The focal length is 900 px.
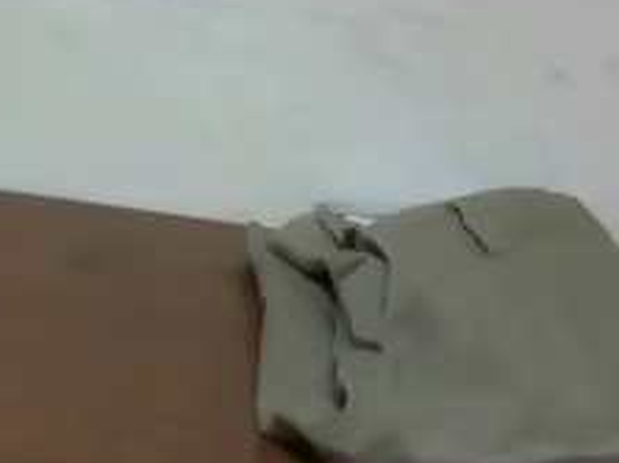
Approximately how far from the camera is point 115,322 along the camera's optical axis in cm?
47.0

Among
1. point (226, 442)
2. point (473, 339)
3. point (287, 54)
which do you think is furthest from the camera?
point (287, 54)

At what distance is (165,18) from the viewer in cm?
56.9

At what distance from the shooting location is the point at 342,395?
0.394m

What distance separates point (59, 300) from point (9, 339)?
0.051 metres

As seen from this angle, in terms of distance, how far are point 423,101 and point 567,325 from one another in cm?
17.8

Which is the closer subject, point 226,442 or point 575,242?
point 226,442

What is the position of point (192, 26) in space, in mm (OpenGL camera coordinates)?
(-74, 127, -574)

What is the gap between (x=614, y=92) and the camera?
64.3cm

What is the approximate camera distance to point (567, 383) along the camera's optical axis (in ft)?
1.538

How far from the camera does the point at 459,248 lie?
55.5 cm

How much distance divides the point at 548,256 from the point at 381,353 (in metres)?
0.200

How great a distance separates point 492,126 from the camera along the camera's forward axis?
2.091 feet

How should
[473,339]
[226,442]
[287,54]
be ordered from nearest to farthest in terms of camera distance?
1. [226,442]
2. [473,339]
3. [287,54]

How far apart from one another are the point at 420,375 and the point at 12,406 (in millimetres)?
179

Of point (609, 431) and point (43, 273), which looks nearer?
point (609, 431)

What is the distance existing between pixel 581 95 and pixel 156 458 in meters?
0.392

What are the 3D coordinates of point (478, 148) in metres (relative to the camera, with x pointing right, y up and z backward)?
(0.105, 0.052, -0.642)

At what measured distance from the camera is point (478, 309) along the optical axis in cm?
50.7

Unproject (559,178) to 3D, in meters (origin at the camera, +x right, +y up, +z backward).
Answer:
(0.158, 0.032, -0.661)

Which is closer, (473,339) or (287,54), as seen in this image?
(473,339)

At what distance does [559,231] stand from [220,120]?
0.716 ft

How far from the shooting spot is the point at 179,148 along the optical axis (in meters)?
0.603
